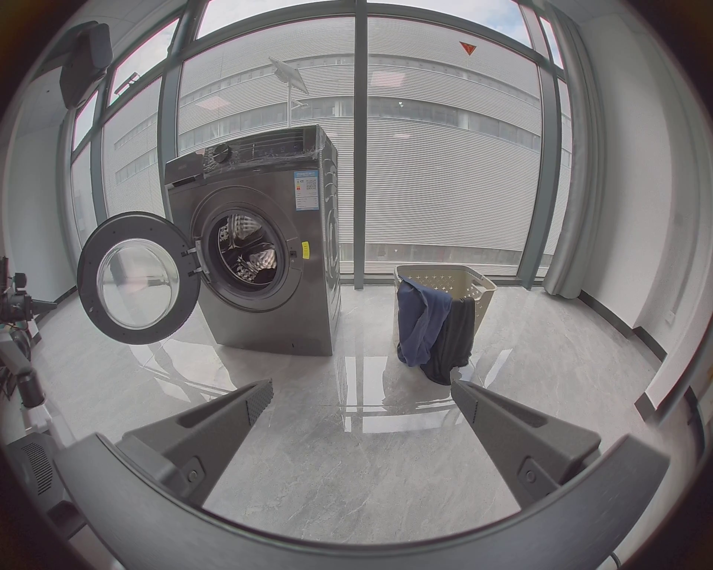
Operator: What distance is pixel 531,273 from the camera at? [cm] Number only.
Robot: 130.0
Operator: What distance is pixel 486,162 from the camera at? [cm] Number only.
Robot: 104.4
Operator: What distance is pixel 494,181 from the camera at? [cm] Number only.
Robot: 110.2
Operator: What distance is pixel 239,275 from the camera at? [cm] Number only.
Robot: 72.5
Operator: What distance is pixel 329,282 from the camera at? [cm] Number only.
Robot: 69.1
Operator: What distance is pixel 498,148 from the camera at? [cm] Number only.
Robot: 98.8
